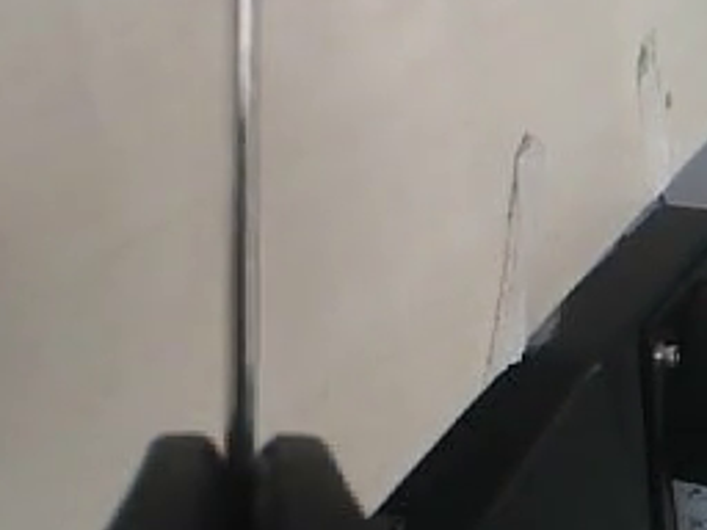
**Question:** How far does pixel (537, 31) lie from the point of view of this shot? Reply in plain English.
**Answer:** The distance between the lens and pixel (537, 31) is 39.5 centimeters.

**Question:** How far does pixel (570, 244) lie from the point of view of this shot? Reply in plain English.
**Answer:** The distance between the lens and pixel (570, 244) is 42.9 centimeters.

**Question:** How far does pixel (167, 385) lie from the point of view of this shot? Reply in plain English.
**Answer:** The distance between the lens and pixel (167, 385) is 25.9 centimeters.

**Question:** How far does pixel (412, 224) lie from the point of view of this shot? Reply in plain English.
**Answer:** The distance between the lens and pixel (412, 224) is 34.0 centimeters.

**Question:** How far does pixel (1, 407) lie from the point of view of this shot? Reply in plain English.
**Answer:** The distance between the lens and pixel (1, 407) is 22.2 centimeters.

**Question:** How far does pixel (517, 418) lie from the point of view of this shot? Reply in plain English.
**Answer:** The distance between the lens and pixel (517, 418) is 39.8 centimeters.

